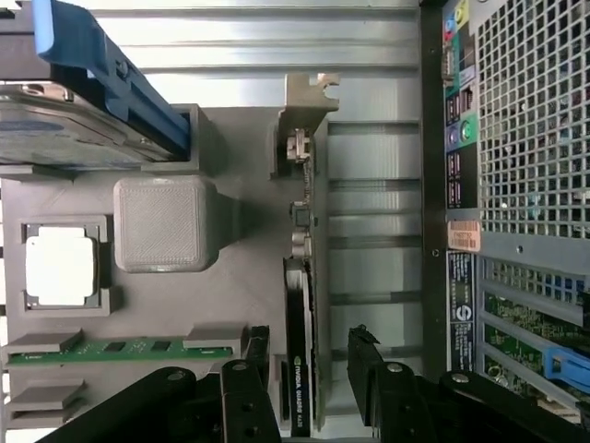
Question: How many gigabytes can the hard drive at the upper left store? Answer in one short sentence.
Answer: I can't tell its storage capacity from this photo.

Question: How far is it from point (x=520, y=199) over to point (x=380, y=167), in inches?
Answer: 4.0 inches.

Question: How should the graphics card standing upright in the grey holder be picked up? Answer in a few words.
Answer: By its edges, avoiding the contacts.

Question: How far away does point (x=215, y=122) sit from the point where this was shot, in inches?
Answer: 9.7 inches.

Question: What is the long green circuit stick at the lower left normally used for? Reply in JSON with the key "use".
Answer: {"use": "temporarily storing data that a computer is working on"}

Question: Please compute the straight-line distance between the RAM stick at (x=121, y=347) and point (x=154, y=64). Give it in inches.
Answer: 7.5 inches.

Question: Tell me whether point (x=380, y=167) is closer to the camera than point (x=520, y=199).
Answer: No.

